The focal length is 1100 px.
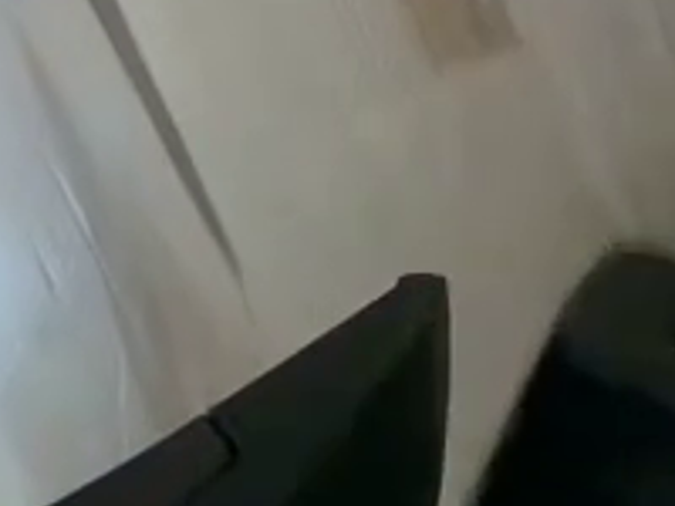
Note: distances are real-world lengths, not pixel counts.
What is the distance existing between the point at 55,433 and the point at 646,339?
88 mm

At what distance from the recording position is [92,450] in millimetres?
158

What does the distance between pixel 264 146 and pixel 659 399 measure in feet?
0.187

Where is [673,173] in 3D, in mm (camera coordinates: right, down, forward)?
(36, -8, 112)

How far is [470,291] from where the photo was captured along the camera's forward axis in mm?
127

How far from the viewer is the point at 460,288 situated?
127mm

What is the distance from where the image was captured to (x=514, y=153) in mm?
119

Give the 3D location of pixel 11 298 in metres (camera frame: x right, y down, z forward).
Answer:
(-0.041, 0.005, 0.156)

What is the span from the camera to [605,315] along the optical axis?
10.6 cm

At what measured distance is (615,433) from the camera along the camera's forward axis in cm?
10.1

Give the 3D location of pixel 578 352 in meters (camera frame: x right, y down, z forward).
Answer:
(0.023, 0.009, 0.103)

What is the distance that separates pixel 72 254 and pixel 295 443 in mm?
83

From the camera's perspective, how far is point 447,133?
122 mm

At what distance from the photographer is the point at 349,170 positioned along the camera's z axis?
129 millimetres

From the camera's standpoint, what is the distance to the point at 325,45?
12.5 centimetres
